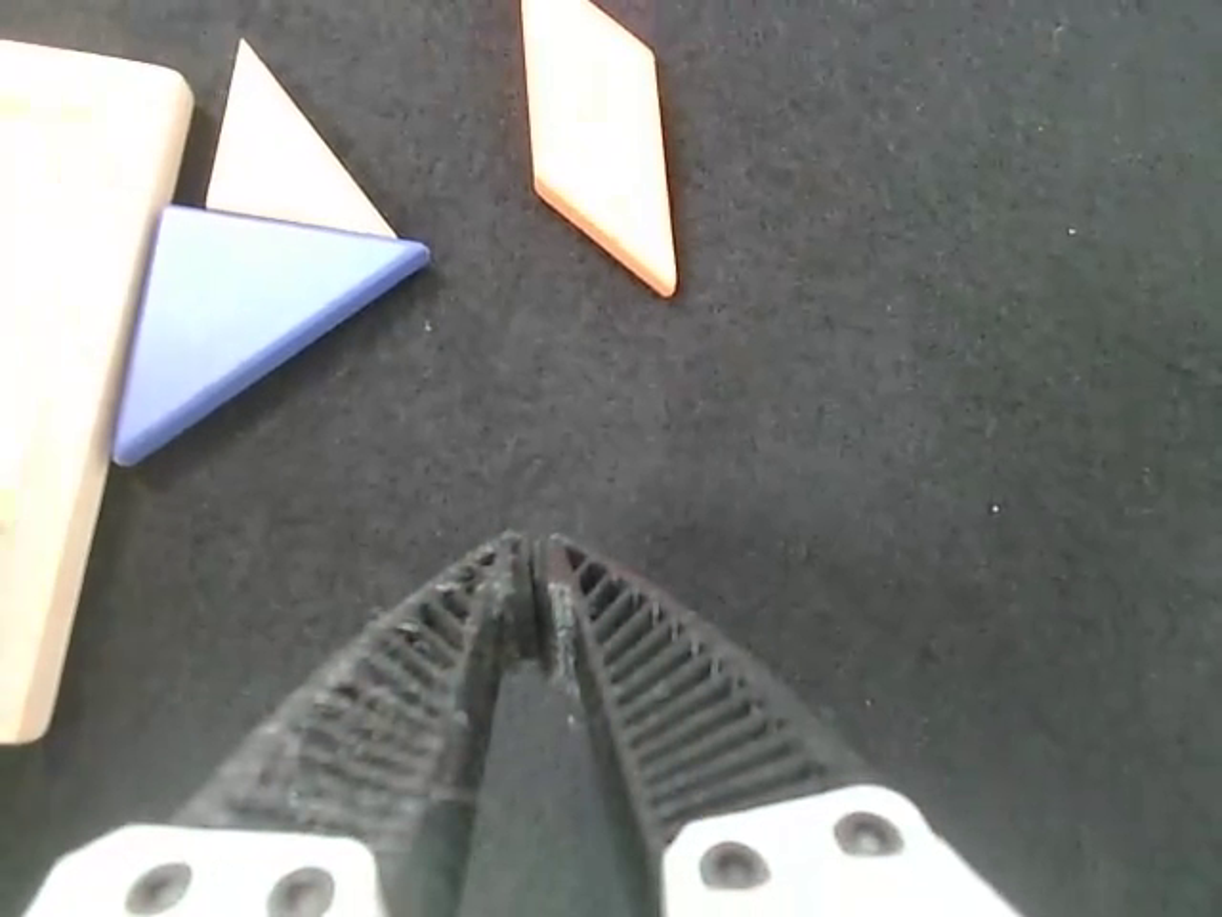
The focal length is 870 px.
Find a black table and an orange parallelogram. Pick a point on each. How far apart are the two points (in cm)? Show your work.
Black table: at (917, 383), depth ~ 17.5 cm
Orange parallelogram: at (602, 134), depth ~ 17.3 cm
Gap across the image ~ 8.0 cm
Depth gap = 17.5 - 17.3 = 0.2 cm
Distance = sqrt(gap across the image**2 + depth gap**2) = sqrt(8.0**2 + 0.2**2) = 8.0 cm
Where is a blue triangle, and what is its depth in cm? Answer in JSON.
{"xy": [231, 316], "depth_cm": 15.6}
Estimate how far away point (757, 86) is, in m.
0.181
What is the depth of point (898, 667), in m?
0.166
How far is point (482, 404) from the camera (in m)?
0.166
